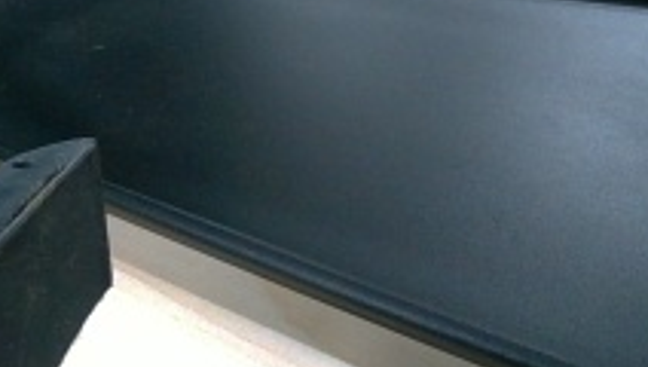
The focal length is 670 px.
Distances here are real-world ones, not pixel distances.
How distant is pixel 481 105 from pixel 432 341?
0.09 m

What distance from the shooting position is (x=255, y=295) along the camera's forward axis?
17.3 cm

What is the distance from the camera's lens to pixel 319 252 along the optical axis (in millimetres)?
171

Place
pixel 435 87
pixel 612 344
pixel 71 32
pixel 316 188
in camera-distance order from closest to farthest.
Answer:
pixel 612 344, pixel 316 188, pixel 435 87, pixel 71 32

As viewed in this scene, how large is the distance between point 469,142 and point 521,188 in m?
0.02

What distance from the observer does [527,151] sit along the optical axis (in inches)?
7.59

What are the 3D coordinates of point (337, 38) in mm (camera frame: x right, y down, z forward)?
(5, -56, 252)

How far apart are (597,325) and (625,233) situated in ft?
0.10

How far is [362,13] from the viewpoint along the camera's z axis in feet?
0.87

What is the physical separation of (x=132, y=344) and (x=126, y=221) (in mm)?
36

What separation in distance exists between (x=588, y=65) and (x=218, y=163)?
0.13 m

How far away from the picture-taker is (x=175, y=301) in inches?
6.91

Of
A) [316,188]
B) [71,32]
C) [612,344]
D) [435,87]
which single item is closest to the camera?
[612,344]

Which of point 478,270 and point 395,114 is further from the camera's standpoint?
point 395,114

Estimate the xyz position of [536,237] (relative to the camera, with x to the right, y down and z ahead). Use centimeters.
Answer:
(5.3, 1.3, 16.8)

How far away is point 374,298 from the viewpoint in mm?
151

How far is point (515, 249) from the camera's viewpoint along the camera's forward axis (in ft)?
0.54

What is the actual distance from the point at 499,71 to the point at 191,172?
4.26 inches

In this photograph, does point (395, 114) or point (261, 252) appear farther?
point (395, 114)

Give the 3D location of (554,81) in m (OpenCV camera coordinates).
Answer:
(0.076, -0.034, 0.217)

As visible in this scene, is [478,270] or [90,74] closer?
[478,270]

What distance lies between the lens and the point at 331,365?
0.16 metres

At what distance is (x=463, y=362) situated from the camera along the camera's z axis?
0.499 ft
